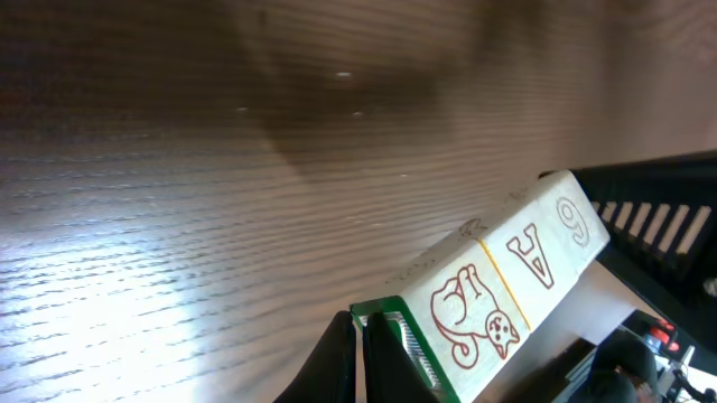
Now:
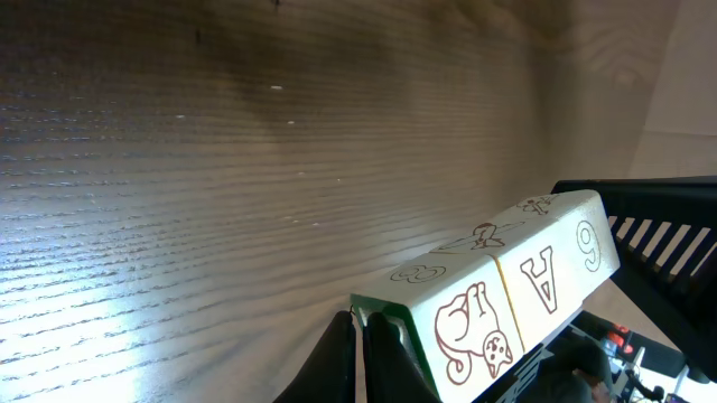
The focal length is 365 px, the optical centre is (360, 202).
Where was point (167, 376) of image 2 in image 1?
[226, 386]
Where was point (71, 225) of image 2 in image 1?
[131, 231]
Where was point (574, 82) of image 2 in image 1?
[650, 62]
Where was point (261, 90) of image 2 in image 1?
[327, 77]
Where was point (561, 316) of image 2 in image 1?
moved
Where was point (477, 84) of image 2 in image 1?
[550, 67]
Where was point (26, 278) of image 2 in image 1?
[88, 287]
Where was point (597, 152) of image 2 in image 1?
[667, 140]
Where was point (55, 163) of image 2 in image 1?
[114, 164]
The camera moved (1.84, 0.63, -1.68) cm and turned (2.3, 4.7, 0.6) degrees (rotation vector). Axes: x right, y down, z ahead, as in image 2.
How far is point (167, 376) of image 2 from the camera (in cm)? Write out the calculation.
Match in image 1: (226, 386)
Lens distortion: small
Corrected for the turn = (226, 386) rotated by (-2.3, -4.7, -0.6) degrees = (190, 413)
Parallax in y = 413 - 376 = 37 px
Pixels from centre = 413 - 202 = 211 px
Depth = (focal length * move down - pixels from centre * move ahead) / parallax = (365 * 0.63 - 211 * (-1.68)) / 37 = (229.95 - (-354.48)) / 37 = 584.43 / 37 = 15.8 cm
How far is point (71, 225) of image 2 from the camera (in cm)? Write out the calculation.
Match in image 1: (131, 231)
Lens distortion: small
Corrected for the turn = (131, 231) rotated by (-2.3, -4.7, -0.6) degrees = (86, 251)
Parallax in y = 251 - 225 = 26 px
Pixels from centre = 251 - 202 = 49 px
Depth = (focal length * move down - pixels from centre * move ahead) / parallax = (365 * 0.63 - 49 * (-1.68)) / 26 = (229.95 - (-82.32)) / 26 = 312.27 / 26 = 12.0 cm
